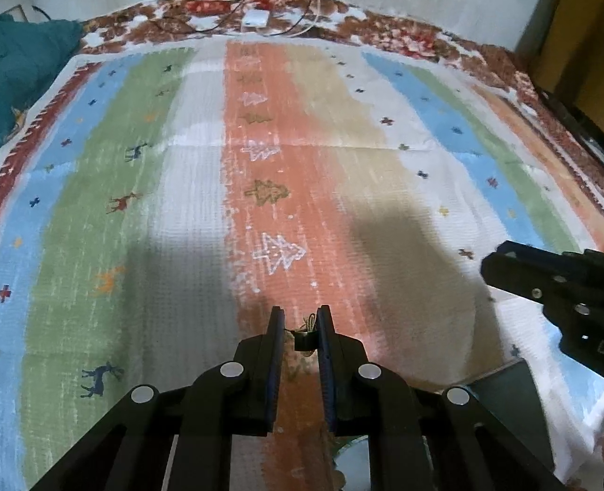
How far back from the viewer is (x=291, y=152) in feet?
1.031

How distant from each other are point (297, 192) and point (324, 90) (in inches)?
9.88

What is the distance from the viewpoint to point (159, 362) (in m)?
0.164

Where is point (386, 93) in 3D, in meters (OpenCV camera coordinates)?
(0.154, -0.277, 0.460)

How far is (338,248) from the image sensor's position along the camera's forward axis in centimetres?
24.7

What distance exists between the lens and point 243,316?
19.8cm

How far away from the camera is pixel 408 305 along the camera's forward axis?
0.734 ft

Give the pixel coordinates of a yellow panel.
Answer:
(591, 38)

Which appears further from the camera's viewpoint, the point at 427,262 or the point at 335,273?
the point at 427,262

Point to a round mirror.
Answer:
(354, 468)

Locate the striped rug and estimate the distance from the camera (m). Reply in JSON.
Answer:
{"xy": [200, 199], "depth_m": 0.254}

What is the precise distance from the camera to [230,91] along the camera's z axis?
1.254ft

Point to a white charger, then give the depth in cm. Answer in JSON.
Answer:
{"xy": [256, 20], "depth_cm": 61.6}

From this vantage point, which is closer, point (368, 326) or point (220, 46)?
point (368, 326)

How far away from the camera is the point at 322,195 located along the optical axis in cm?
28.3

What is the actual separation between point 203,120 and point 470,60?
981 millimetres

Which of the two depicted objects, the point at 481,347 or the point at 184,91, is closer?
the point at 481,347

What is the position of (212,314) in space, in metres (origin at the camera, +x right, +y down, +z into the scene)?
(-0.063, 0.049, 0.194)

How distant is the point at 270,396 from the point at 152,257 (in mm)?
180

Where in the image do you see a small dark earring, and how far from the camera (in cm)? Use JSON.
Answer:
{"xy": [303, 338], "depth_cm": 11.8}

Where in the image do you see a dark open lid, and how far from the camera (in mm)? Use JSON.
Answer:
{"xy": [507, 387], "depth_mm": 125}

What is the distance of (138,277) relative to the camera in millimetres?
198

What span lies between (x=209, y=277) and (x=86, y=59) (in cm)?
68.4
